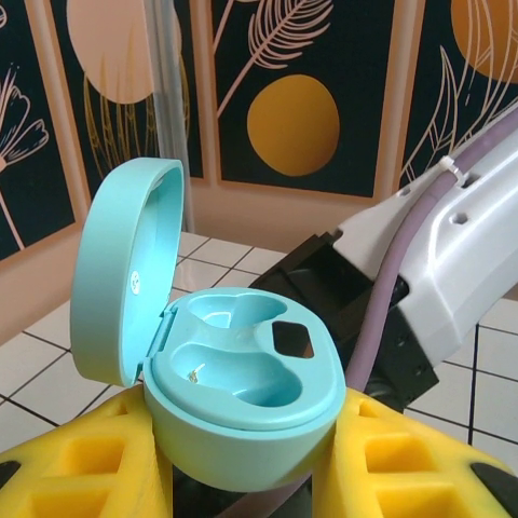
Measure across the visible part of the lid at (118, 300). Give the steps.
Real size: about 4.2 cm
Opposite edges: (104, 381), (145, 157)
Size in pixels = sqrt((145 - 104)^2 + (381 - 157)^2) = 228 px
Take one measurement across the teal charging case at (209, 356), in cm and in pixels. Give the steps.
Real size: about 5.8 cm
Opposite edges: (87, 219), (310, 470)
Size in pixels = sqrt((310 - 87)^2 + (470 - 219)^2) = 336 px
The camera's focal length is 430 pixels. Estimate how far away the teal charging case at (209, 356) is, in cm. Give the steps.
Depth = focal length * real size / size in pixels = 430 * 5.8 / 336 = 7.4 cm
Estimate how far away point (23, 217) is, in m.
0.63
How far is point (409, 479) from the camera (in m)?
0.06
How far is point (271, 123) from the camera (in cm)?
78.9
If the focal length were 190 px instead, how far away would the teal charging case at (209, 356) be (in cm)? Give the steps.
Depth = focal length * real size / size in pixels = 190 * 5.8 / 336 = 3.3 cm
